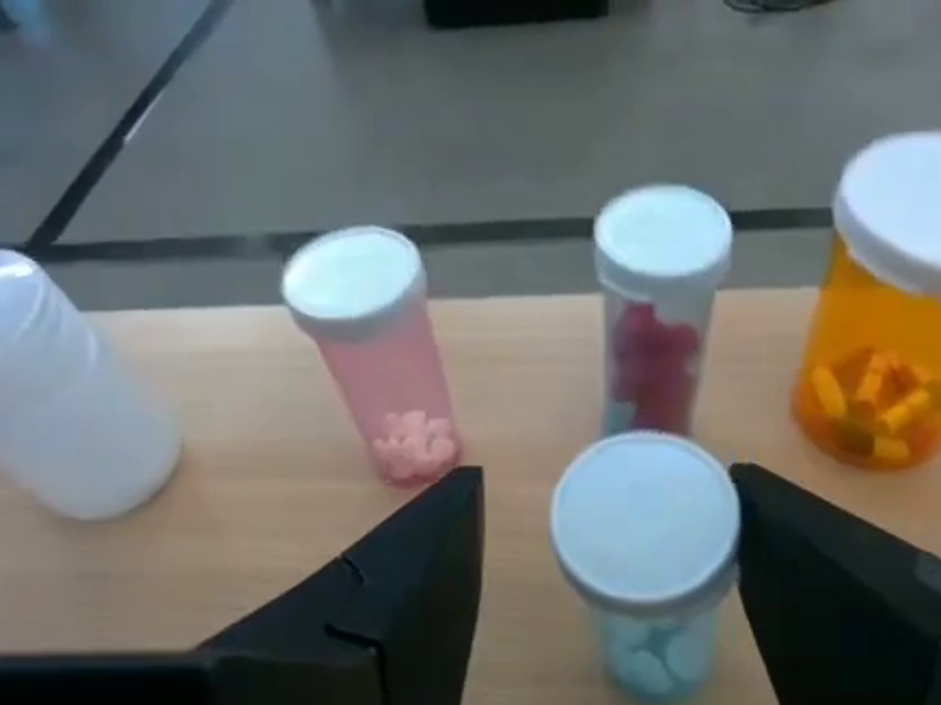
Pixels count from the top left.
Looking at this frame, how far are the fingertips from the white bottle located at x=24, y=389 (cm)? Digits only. 12.4
